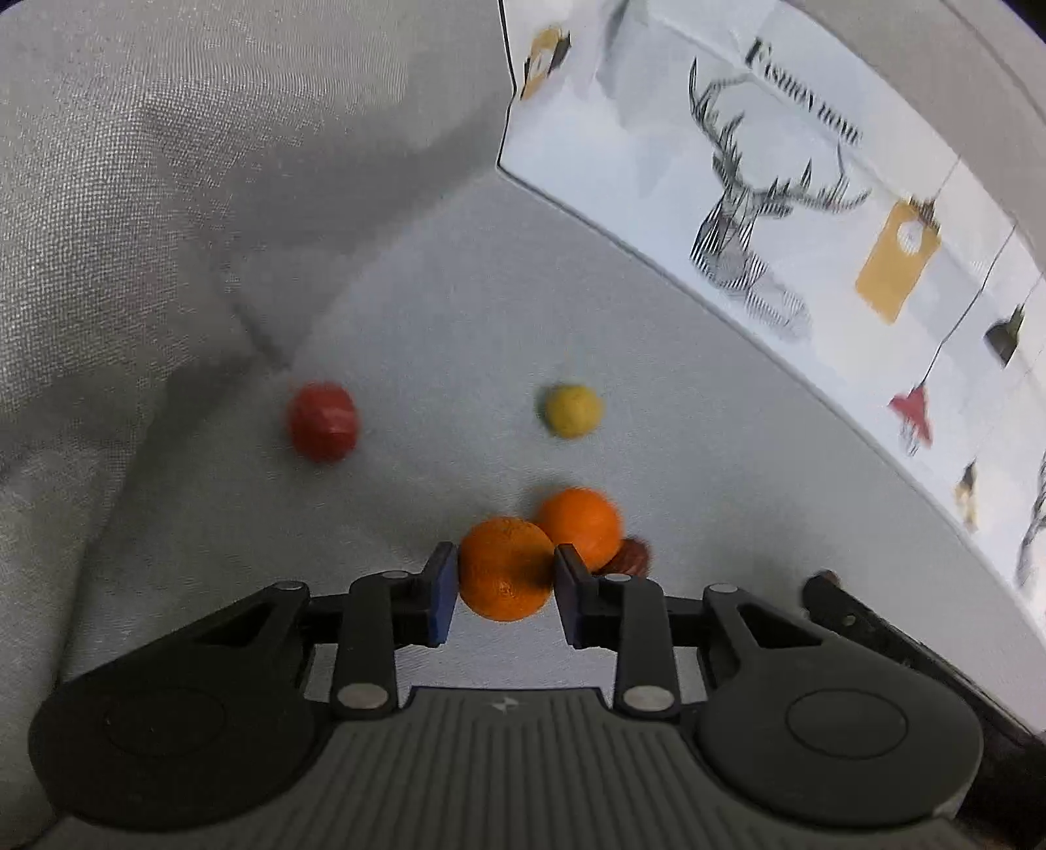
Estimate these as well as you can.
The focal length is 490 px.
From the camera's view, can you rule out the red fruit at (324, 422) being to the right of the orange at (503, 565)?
Yes.

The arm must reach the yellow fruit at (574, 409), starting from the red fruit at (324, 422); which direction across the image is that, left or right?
Right.

